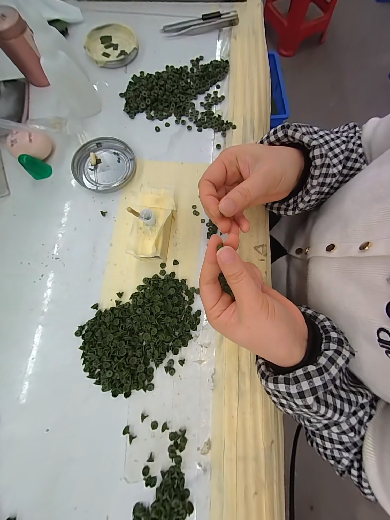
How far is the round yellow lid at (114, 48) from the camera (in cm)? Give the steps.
Edges: (84, 45), (138, 45)
True size across the line of sight ≈ 8.6 cm
Size in pixels = 138 − 84 = 54 px
Focal length ≈ 190 px
Distance = focal length × true size ÷ size in pixels = 190 × 8.6 ÷ 54 = 30.3 cm
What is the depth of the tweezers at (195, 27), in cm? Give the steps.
Edges: (162, 33), (238, 18)
True size across the line of sight ≈ 13.0 cm
Size in pixels = √((238 − 162)² + (33 − 18)²) = 77 px
Distance = focal length × true size ÷ size in pixels = 190 × 13.0 ÷ 77 = 32.1 cm
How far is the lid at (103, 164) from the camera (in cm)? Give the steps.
Edges: (71, 164), (136, 165)
True size across the line of sight ≈ 8.8 cm
Size in pixels = √((136 − 71)² + (165 − 164)²) = 65 px
Distance = focal length × true size ÷ size in pixels = 190 × 8.8 ÷ 65 = 25.7 cm
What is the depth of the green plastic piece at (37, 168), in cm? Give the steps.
Edges: (19, 155), (49, 177)
True size across the line of sight ≈ 4.8 cm
Size in pixels = √((49 − 19)² + (177 − 155)²) = 37 px
Distance = focal length × true size ÷ size in pixels = 190 × 4.8 ÷ 37 = 24.6 cm
